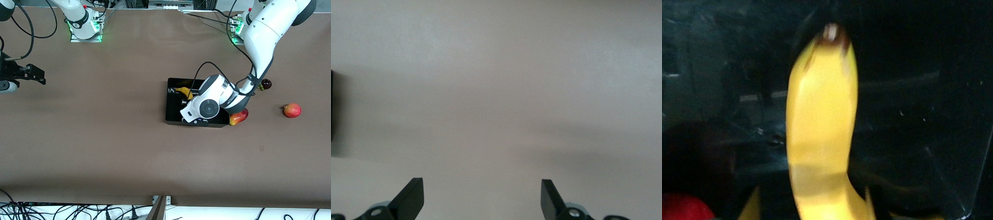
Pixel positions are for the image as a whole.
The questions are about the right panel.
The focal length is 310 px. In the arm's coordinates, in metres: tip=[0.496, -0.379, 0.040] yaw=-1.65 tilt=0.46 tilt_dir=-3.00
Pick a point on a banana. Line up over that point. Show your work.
Banana: pixel (822, 145)
Spot straight below the gripper: (811, 176)
Offset right in the picture: about 0.007 m
Offset up in the picture: about 0.022 m
Picture right, in the arm's axes = (cos(yaw), sin(yaw)) = (cos(-1.65), sin(-1.65)) = (-0.079, -0.997)
Picture up, in the arm's axes = (-sin(yaw), cos(yaw)) = (0.997, -0.079)
Move = offset right * picture right + offset up * picture up = 0.007 * (-0.079, -0.997) + 0.022 * (0.997, -0.079) = (0.021, -0.009) m
Goal = tip + move = (0.496, -0.379) + (0.021, -0.009) = (0.517, -0.388) m
Distance to move = sqrt(0.021^2 + (-0.009)^2) = 0.023 m
Already lined up (within 0.02 m)? 0.023 >= 0.02, so no
